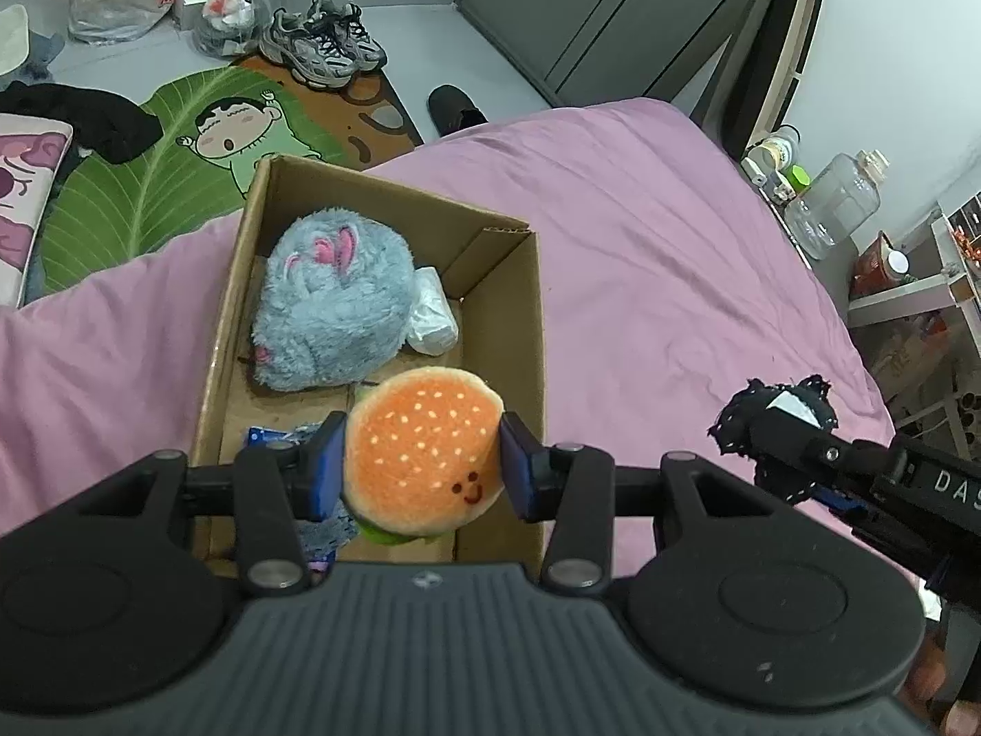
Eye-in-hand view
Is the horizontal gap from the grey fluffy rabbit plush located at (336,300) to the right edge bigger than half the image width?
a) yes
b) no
a
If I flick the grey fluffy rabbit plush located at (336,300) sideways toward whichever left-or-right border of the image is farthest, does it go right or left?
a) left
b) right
b
